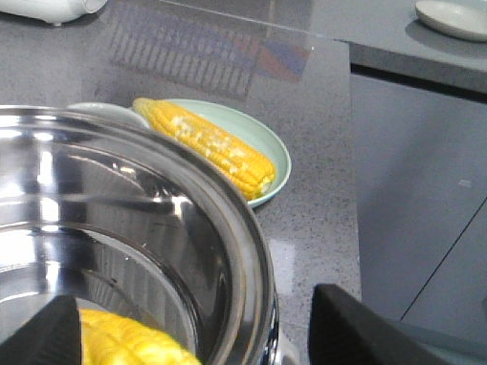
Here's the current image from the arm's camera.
- How far do I need to slide sideways to line up with the corn @ 252,171 in cm? Format: JSON Use signs: + is right.
- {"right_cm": 6.1}
- Robot, how far forward along the approach axis is the corn @ 252,171 from your fingertips in cm? Format: JSON
- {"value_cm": 32.1}
